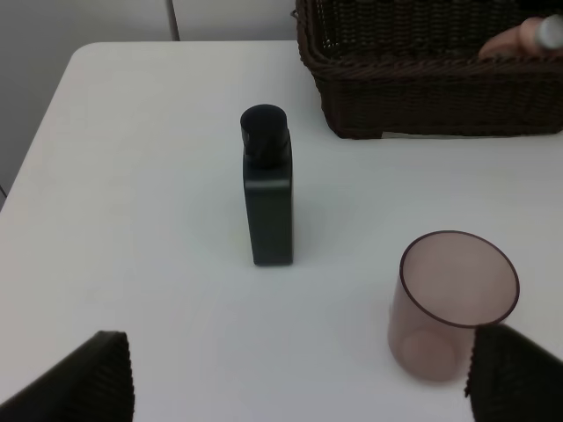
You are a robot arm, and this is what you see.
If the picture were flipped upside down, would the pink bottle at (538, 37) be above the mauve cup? No
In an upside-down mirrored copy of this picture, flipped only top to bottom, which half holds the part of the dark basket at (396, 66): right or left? Right
